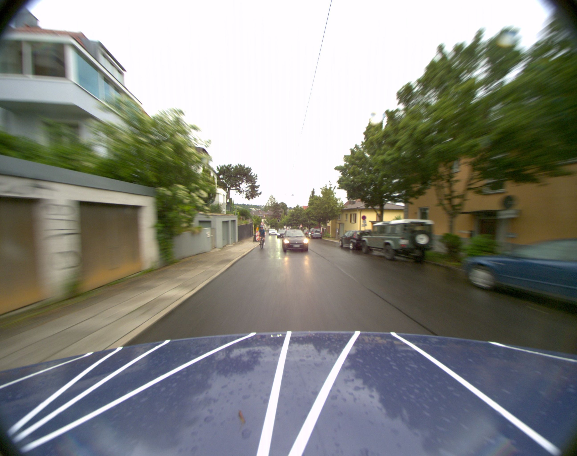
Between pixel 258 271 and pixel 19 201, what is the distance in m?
5.90

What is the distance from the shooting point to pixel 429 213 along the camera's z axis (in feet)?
51.1

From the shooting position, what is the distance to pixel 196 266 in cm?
842

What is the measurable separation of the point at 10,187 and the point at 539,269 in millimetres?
9791

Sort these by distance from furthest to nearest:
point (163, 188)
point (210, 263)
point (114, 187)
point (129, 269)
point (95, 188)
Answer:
point (210, 263) → point (163, 188) → point (129, 269) → point (114, 187) → point (95, 188)

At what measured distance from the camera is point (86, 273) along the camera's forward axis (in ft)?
16.0

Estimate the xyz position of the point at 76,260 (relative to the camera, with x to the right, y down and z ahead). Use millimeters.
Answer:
(-4888, 685, 4657)

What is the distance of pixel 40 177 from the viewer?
150 inches

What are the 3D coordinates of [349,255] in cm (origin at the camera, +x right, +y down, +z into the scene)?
(370, 152, 1247)

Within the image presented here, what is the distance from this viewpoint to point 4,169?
3.32m

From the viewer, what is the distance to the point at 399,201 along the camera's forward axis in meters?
14.3

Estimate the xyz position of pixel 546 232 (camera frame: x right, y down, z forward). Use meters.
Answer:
(11.19, 0.11, 8.84)

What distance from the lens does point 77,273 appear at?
466cm

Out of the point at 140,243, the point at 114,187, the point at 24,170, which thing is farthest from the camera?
the point at 140,243

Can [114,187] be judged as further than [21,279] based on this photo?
Yes

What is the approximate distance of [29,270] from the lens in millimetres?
3787

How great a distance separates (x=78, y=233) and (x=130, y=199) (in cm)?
174

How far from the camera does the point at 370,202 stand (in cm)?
1728

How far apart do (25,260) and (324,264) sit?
8.11 meters

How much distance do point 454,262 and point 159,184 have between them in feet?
43.1

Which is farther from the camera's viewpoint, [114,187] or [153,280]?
[153,280]

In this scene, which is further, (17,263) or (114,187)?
(114,187)

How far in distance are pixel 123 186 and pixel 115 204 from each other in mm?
1589
